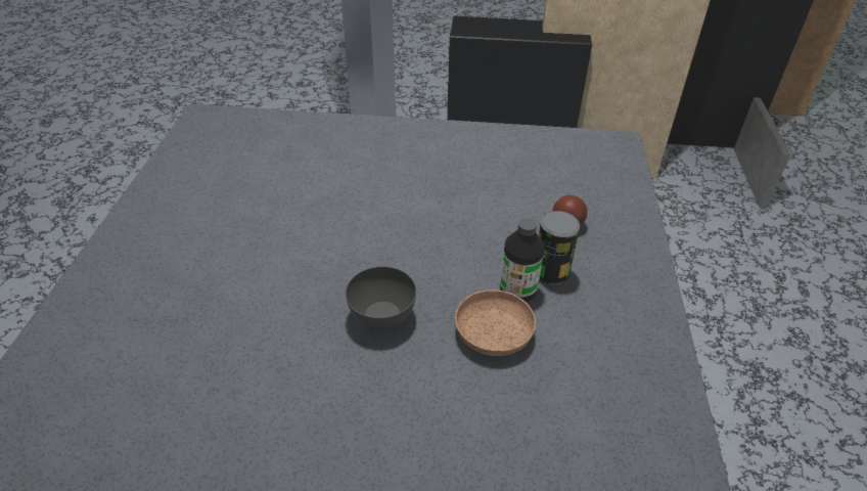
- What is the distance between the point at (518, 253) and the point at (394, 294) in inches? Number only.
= 8.9
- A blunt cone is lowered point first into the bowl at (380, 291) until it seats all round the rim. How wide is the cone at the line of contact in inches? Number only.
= 4.5
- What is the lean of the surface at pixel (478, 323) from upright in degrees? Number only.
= 90
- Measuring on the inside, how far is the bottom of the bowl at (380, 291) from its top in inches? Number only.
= 2.2
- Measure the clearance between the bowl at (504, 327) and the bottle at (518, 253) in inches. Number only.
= 0.6
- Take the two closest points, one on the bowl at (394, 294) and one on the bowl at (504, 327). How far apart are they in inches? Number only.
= 2.7
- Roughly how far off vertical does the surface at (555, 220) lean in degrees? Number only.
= 90
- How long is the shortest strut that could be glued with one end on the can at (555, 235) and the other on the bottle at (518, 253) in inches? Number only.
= 0.4
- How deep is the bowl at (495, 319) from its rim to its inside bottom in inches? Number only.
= 1.1
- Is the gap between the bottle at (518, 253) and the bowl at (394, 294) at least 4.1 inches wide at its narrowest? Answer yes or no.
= Yes.
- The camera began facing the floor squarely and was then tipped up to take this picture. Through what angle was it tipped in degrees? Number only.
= 48
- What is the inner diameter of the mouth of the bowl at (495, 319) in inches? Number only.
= 5.0
